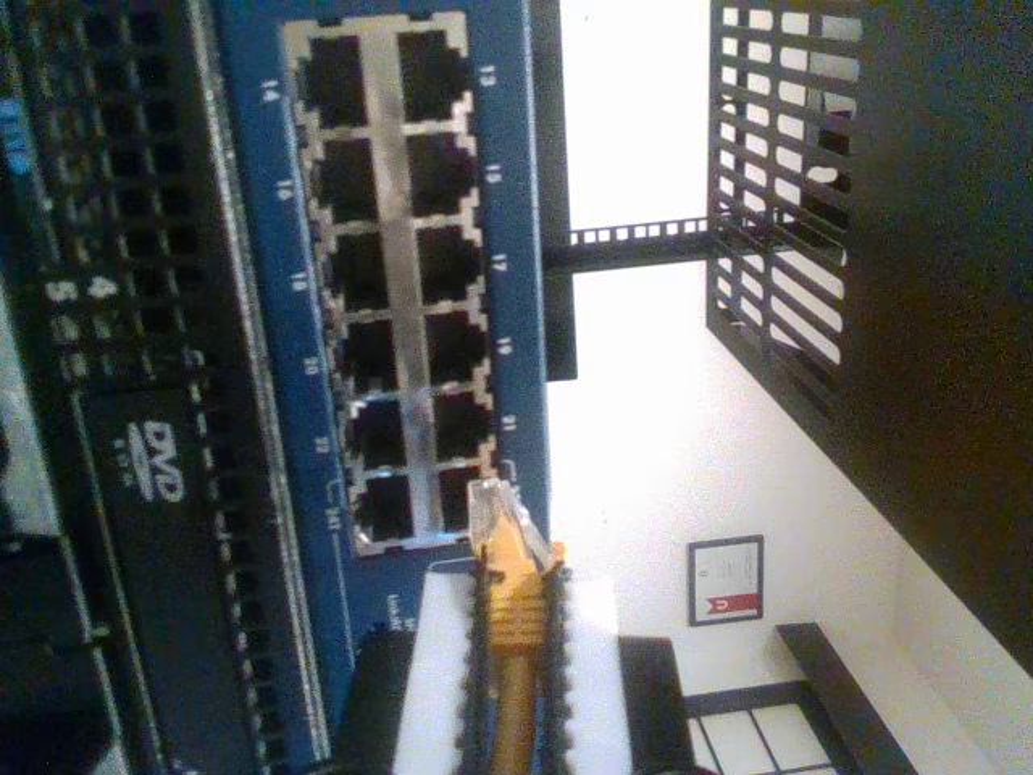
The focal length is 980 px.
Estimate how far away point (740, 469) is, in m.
3.062
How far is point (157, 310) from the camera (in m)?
0.139
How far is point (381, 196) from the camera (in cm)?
14.7
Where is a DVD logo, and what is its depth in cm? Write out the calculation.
Pixel: (152, 444)
Edge pixels: (147, 421), (163, 499)
Size in pixels = √((163 − 147)² + (499 − 421)²) = 80 px
True size ≈ 1.3 cm
Depth = focal length × true size / size in pixels = 980 × 1.3 / 80 = 15.9 cm
